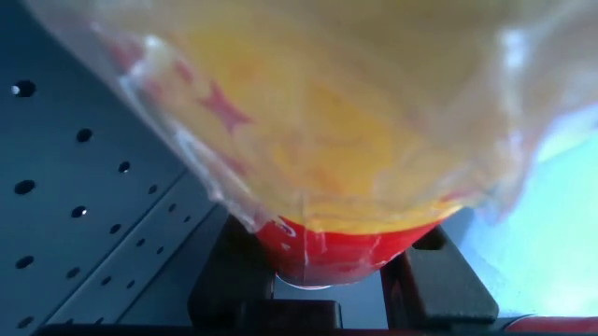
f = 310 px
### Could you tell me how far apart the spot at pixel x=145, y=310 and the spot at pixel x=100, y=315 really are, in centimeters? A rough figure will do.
2 centimeters.

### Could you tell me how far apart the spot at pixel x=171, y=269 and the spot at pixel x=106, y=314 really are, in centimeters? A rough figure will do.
4 centimeters.

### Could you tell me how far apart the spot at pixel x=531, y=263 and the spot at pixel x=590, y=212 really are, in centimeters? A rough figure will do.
6 centimeters.

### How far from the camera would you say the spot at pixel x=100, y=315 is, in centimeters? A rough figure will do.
16 centimeters.

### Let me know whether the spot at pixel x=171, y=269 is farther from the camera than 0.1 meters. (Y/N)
Y.

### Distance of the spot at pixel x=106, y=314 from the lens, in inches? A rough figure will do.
6 inches.

